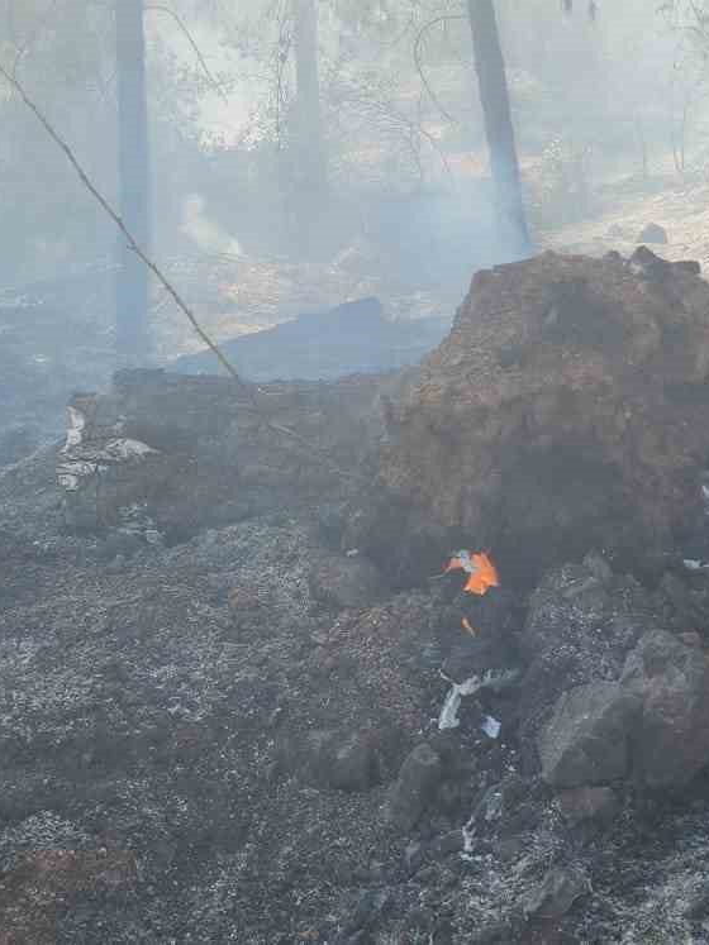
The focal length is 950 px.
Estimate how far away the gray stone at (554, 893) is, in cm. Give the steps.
Opposite edges: (531, 917), (579, 870)
True size: about 20.9 cm
Size in pixels = sqrt((579 - 531)^2 + (917 - 870)^2) = 67 px
Distance = focal length * true size / size in pixels = 950 * 20.9 / 67 = 296.3 cm
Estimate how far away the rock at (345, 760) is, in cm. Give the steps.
Opposite edges: (302, 761), (379, 761)
True size: about 30.8 cm
Size in pixels = 379 - 302 = 77 px
Distance = focal length * true size / size in pixels = 950 * 30.8 / 77 = 380.0 cm
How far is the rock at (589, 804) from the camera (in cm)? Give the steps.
Opposite edges: (557, 808), (622, 799)
True size: about 22.1 cm
Size in pixels = sqrt((622 - 557)^2 + (808 - 799)^2) = 66 px
Distance = focal length * true size / size in pixels = 950 * 22.1 / 66 = 318.1 cm
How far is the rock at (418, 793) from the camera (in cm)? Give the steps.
Opposite edges: (432, 746), (397, 829)
True size: about 33.6 cm
Size in pixels = sqrt((432 - 397)^2 + (829 - 746)^2) = 90 px
Distance = focal length * true size / size in pixels = 950 * 33.6 / 90 = 354.7 cm
